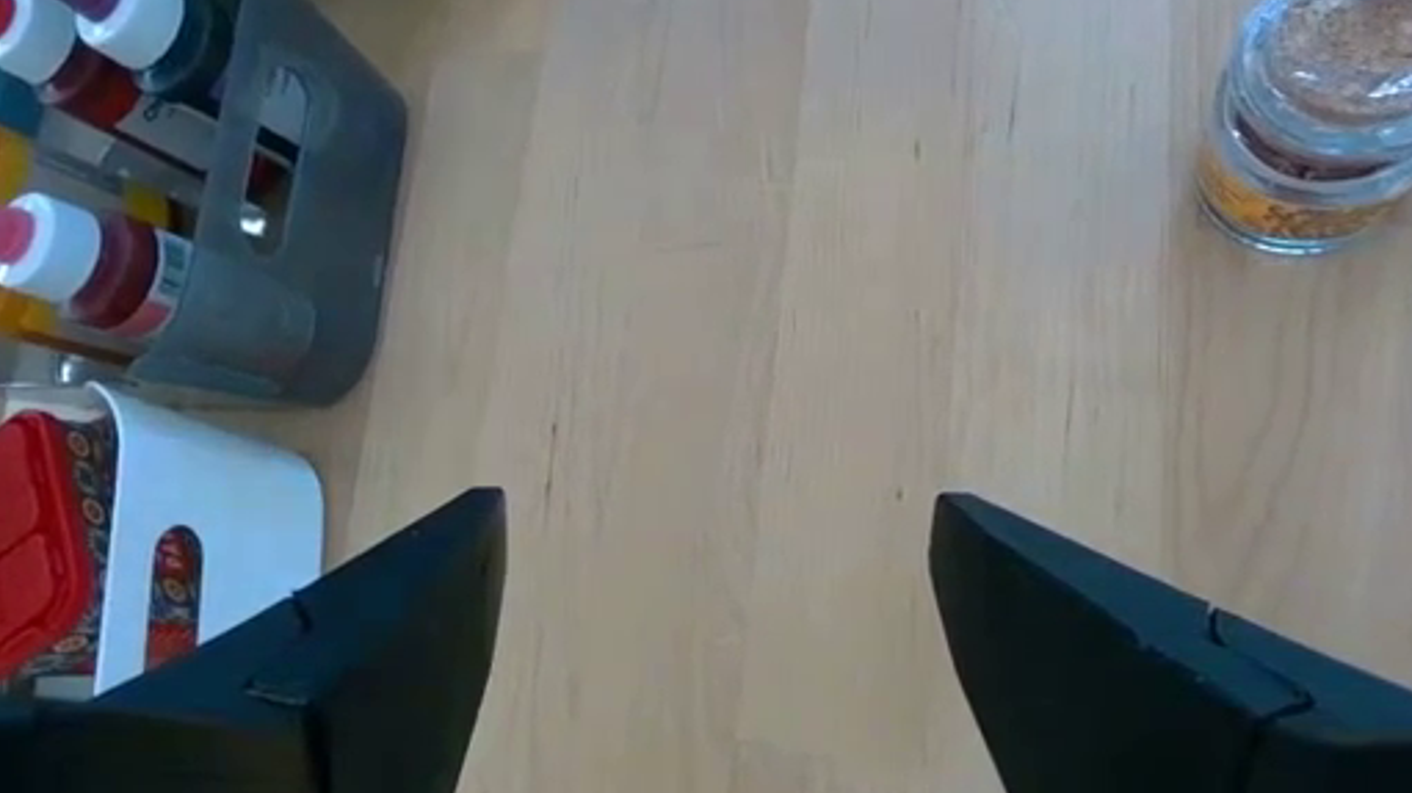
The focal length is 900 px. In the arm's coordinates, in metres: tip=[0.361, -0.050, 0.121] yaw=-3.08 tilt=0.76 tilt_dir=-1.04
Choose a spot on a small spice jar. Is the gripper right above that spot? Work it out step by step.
Small spice jar: at (1363, 70)
Spot straight below the gripper: (880, 596)
Gap right in the image ≈ 0.099 m
Gap up in the image ≈ 0.082 m
Image right, in the arm's axes = (cos(yaw), sin(yaw)) = (cos(-3.08), sin(-3.08)) = (-0.998, -0.062)
Image up, in the arm's axes = (-sin(yaw), cos(yaw)) = (0.062, -0.998)
Move = gap right · image right + gap up · image up = 0.099 · (-0.998, -0.062) + 0.082 · (0.062, -0.998) = (-0.094, -0.088) m
Target = tip + move = (0.361, -0.050) + (-0.094, -0.088) = (0.267, -0.138) m
Distance to move = √((-0.094)² + (-0.088)²) = 0.129 m
Lined up (within 0.02 m)? 0.129 ≥ 0.02, so no
